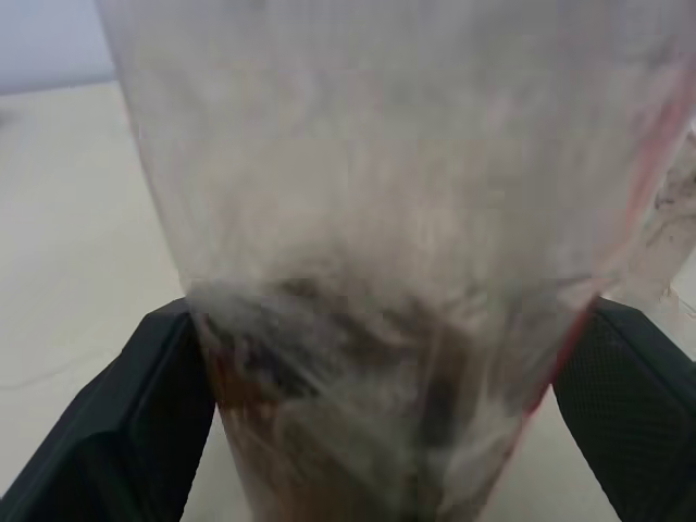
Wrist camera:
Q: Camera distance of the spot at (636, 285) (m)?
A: 0.16 metres
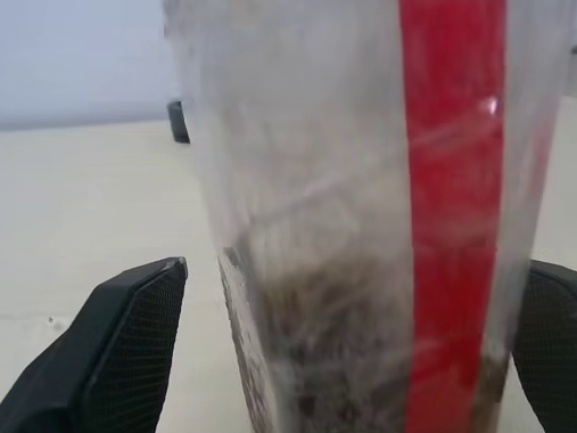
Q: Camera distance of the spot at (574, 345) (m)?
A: 0.07 metres
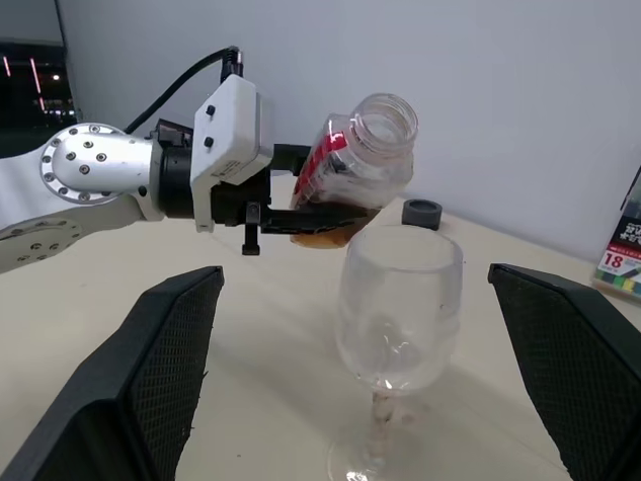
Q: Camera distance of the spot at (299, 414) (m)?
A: 0.32 metres
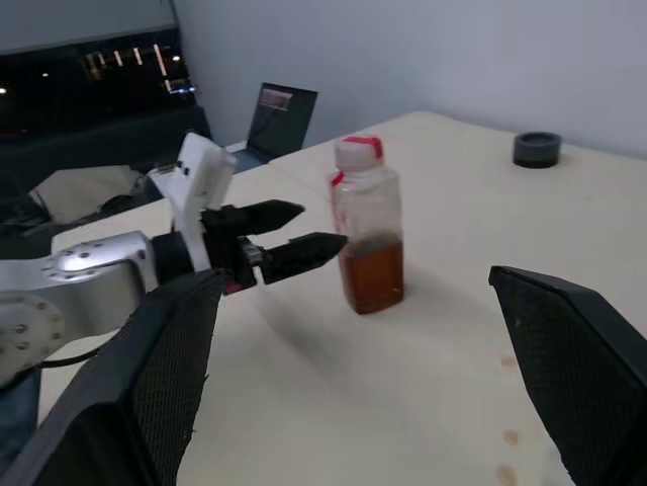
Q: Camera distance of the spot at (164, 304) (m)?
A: 0.07 metres
